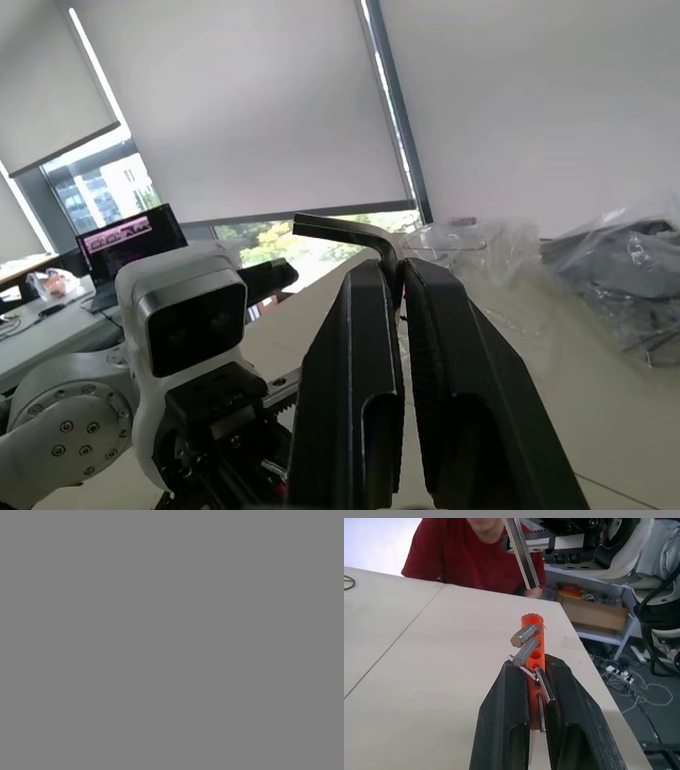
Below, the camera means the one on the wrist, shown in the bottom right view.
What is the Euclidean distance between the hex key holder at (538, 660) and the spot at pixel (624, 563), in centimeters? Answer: 12
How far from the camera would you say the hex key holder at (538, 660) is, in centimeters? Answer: 8
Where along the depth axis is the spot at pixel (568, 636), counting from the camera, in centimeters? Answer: 52
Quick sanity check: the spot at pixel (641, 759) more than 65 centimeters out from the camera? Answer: No
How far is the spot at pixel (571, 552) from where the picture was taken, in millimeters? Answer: 134
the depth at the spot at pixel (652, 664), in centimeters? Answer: 28
